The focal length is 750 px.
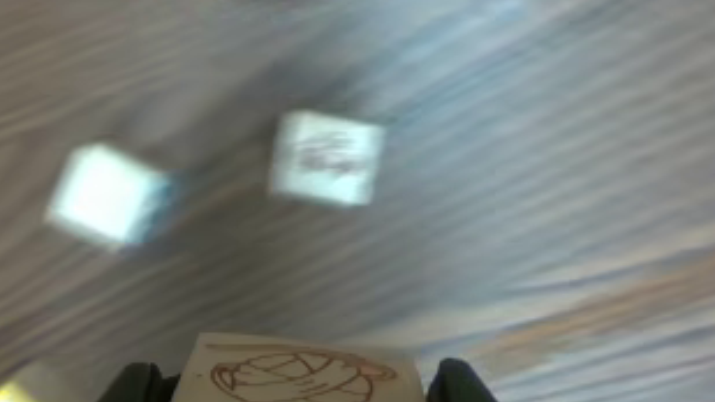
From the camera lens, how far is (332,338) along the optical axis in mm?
305

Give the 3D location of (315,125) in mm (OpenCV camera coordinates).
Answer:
(-15, -27, 265)

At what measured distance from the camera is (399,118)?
0.29m

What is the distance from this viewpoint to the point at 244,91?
11.50 inches

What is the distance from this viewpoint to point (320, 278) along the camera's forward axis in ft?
0.99

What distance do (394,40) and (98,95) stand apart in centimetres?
12.0

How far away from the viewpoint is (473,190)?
0.981ft

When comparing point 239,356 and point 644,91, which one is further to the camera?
point 644,91

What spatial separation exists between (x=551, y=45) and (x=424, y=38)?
4.8 centimetres

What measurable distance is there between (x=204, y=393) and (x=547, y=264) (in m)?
0.23

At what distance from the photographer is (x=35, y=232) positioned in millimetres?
297

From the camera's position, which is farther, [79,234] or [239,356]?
[79,234]

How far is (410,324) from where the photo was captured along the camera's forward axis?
30.5 centimetres

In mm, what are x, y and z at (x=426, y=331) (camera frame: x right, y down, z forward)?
(26, 51, 305)

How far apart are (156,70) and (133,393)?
0.23m

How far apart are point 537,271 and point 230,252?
12.0cm

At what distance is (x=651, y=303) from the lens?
1.004 feet

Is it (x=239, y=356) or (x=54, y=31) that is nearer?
(x=239, y=356)

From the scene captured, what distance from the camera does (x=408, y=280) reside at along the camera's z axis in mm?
303

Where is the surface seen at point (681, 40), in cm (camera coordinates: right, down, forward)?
(12.1, -6.1, 29.4)

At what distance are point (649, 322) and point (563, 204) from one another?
5.6 centimetres
